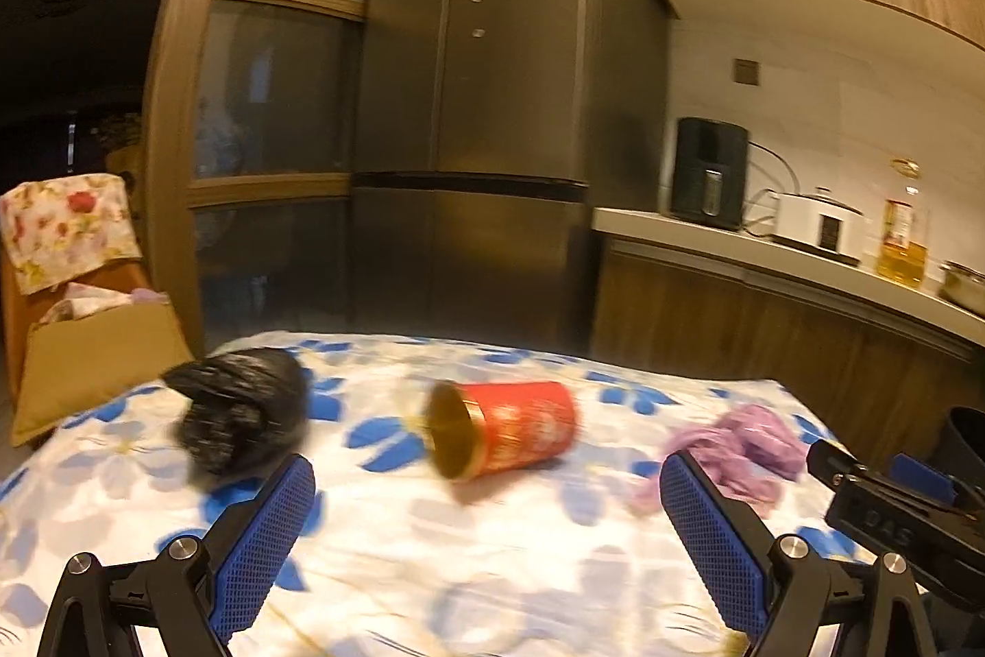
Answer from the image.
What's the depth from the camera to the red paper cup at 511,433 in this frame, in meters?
0.234 m from the camera.
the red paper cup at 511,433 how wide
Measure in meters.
About 0.051 m.
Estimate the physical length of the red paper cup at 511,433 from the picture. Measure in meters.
It's about 0.102 m long.
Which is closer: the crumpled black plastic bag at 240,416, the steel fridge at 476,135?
The crumpled black plastic bag is nearer the lens.
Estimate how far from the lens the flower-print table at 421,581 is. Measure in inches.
Depth: 7.2 in.
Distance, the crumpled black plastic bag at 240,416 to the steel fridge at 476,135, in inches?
32.7 in or so.
